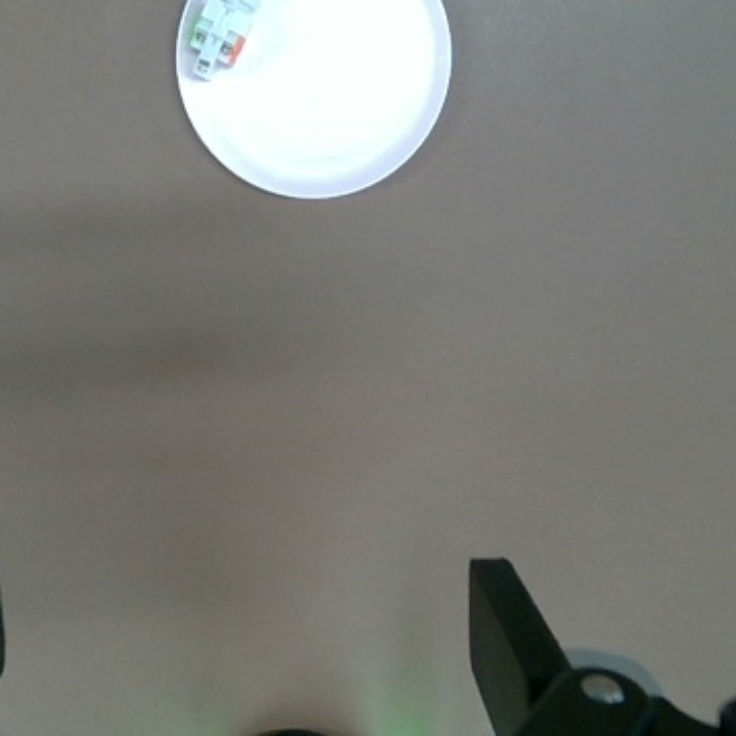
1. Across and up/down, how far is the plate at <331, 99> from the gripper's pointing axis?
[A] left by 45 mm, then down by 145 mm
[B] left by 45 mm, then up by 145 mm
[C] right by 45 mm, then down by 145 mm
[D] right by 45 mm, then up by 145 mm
[D]
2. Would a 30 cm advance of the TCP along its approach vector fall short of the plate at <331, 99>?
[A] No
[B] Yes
[B]
